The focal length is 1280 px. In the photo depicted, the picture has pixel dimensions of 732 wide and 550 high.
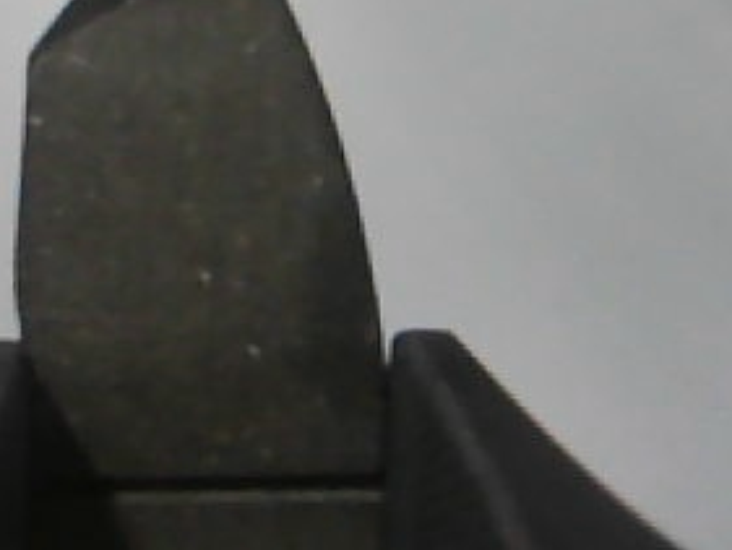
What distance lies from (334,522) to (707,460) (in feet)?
4.324

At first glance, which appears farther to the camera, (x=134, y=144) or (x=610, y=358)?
(x=610, y=358)

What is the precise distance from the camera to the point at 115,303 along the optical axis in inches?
4.74

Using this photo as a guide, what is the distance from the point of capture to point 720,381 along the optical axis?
1441 mm

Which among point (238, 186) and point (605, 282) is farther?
point (605, 282)

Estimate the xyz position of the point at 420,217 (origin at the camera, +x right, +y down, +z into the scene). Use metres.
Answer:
(0.061, -0.064, 1.462)

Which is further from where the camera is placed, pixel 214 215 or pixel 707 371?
pixel 707 371

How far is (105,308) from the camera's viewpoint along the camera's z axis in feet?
0.395

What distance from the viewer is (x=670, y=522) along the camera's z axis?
1.327 m

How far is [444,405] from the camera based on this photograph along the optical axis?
107 mm

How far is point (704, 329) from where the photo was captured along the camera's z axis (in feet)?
4.840

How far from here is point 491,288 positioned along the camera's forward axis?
1432 mm

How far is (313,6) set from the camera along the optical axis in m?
1.592

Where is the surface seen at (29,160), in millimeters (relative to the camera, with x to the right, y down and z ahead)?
(-32, -11, 121)

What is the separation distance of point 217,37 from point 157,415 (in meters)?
0.036

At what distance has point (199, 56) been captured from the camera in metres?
0.119

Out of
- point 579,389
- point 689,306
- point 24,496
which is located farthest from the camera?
point 689,306

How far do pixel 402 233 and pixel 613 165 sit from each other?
30.2 centimetres

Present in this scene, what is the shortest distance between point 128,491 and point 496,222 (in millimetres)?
1377

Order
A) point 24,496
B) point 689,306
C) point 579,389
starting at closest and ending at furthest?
point 24,496 < point 579,389 < point 689,306

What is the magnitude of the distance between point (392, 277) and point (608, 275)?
25.5 centimetres

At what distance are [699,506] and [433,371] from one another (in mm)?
1296

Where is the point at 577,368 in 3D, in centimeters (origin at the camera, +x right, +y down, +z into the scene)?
(21.6, 9.4, 140.2)
